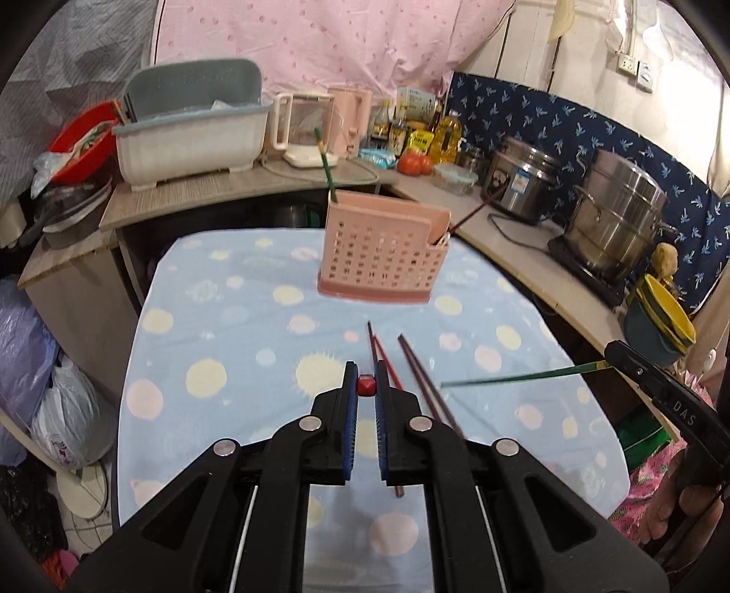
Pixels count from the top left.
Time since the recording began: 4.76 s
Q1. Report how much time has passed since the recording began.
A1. 4.76 seconds have passed since the recording began.

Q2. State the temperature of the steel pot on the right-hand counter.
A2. Can't tell from the photo

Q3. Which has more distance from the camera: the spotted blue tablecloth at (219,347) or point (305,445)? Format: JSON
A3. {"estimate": "spotted blue tablecloth at (219,347)"}

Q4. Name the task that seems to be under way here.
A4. Putting sticks into a pink basket

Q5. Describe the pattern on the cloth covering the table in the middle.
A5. It is pale blue with scattered round spots in cream and pale pink tones.

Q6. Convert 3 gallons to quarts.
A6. 3 gallons is equal to 12 quarts.

